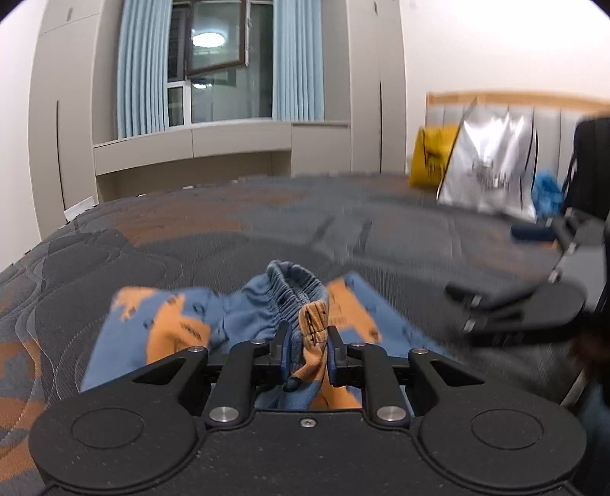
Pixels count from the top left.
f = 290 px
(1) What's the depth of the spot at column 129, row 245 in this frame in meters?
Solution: roughly 0.489 m
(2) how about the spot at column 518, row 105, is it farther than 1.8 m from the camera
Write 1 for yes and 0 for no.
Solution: 0
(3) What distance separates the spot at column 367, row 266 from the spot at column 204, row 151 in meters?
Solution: roughly 1.652 m
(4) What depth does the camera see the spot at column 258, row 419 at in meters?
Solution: roughly 0.060 m
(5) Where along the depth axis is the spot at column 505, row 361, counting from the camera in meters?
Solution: roughly 0.186 m
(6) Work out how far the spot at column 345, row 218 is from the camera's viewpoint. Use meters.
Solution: roughly 0.619 m
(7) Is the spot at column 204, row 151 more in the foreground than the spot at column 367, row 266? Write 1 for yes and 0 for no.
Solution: 0
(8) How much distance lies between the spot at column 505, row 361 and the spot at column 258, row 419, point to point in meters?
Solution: roughly 0.222 m
